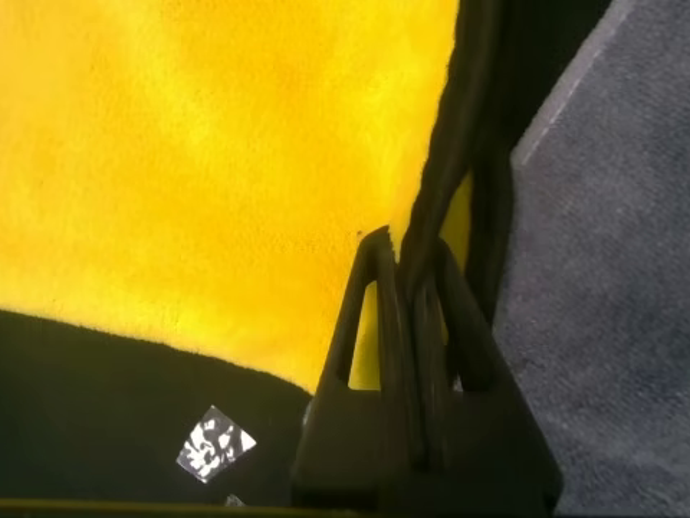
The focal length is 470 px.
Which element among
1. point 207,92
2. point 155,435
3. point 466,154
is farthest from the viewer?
point 155,435

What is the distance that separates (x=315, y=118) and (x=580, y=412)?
0.12 metres

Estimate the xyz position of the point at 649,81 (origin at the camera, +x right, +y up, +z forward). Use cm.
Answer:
(8.7, 5.1, 13.0)

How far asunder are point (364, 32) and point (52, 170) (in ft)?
0.36

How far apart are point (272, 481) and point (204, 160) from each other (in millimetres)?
114

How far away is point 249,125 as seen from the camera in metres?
0.14

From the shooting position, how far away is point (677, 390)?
13.4 centimetres

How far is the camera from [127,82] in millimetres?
145

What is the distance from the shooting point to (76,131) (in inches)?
5.95

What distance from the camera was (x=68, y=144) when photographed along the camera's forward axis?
15.2 cm

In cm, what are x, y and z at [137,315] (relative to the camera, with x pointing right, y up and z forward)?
(-6.9, -1.9, 15.8)

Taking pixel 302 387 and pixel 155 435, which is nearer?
pixel 302 387

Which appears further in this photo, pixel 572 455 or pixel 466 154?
pixel 572 455

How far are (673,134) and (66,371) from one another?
0.727ft

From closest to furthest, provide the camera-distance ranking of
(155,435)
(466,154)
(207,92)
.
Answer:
(466,154) < (207,92) < (155,435)

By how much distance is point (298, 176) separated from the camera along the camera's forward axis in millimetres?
140

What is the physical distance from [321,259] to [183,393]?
78 millimetres

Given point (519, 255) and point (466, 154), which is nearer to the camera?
point (466, 154)

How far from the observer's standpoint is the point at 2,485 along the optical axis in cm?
19.2

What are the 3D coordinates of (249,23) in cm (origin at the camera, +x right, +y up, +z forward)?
(-2.8, 6.8, 13.7)

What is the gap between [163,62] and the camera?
0.465 ft

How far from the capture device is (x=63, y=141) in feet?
0.50

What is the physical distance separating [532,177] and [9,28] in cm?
17.2
